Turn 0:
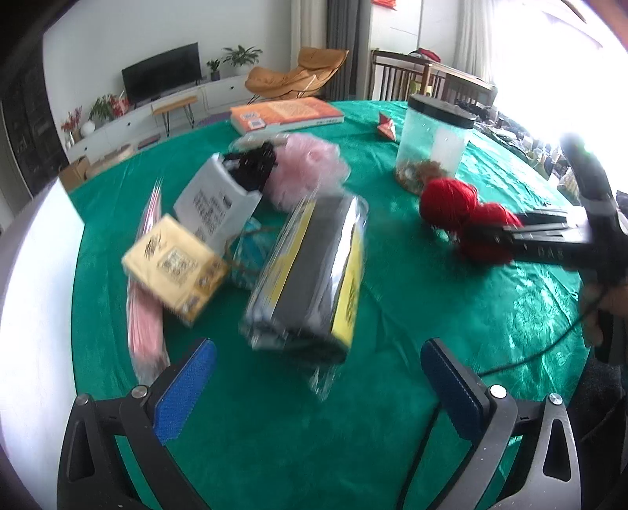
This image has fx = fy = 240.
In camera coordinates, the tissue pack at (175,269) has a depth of 15.8 cm.
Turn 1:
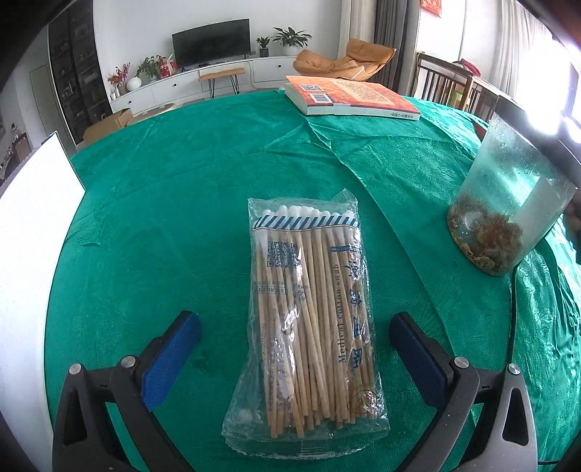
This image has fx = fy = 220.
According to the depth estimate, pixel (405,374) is 9.2 cm from the camera.
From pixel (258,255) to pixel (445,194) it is 18.7 cm.
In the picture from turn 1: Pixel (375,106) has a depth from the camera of 27.0 cm.
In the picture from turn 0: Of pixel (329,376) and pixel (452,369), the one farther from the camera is pixel (329,376).
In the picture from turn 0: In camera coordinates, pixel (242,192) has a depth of 18.9 cm.
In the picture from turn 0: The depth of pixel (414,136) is 23.2 cm.
